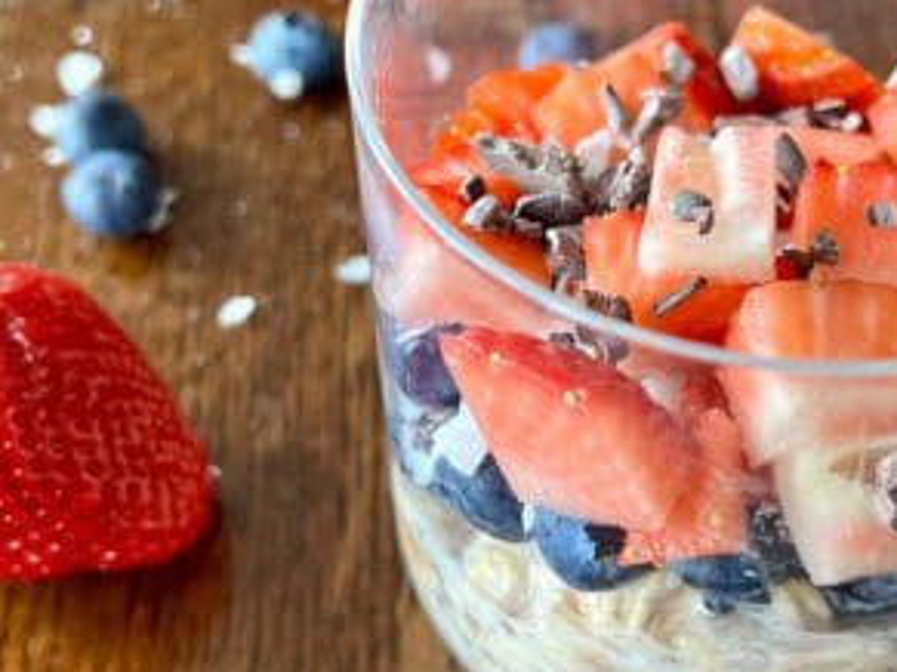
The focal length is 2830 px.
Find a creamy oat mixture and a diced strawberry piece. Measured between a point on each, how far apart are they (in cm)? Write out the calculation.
Creamy oat mixture: pixel (719, 664), depth ≈ 30.1 cm
Diced strawberry piece: pixel (571, 430), depth ≈ 28.2 cm
Difference in the image plane ≈ 3.0 cm
Depth difference = 30.1 - 28.2 = 1.9 cm
Distance = √(difference in the image plane² + depth difference²) = √(3.0² + 1.9²) = 3.6 cm
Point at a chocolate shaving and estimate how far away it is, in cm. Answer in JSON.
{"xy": [531, 164], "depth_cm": 31.8}
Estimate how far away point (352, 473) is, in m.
0.35
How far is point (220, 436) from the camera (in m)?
0.36
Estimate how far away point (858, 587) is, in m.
0.29
